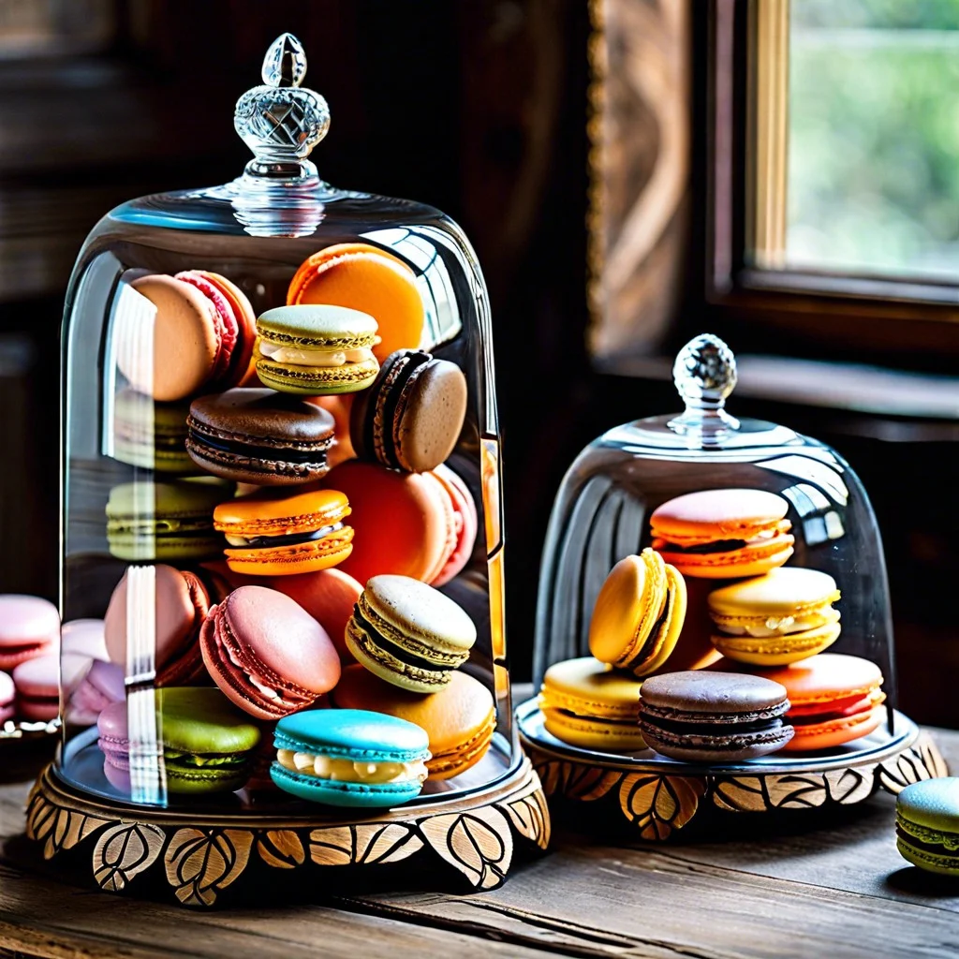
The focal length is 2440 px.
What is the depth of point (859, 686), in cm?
80.3
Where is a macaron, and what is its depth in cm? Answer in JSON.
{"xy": [185, 743], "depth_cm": 74.1}
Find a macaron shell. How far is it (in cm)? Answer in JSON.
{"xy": [433, 713], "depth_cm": 75.1}
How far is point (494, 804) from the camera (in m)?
0.760
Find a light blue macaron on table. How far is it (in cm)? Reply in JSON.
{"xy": [350, 758], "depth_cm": 72.0}
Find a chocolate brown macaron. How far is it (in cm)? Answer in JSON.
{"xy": [713, 715], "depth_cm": 76.7}
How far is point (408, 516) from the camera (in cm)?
77.4
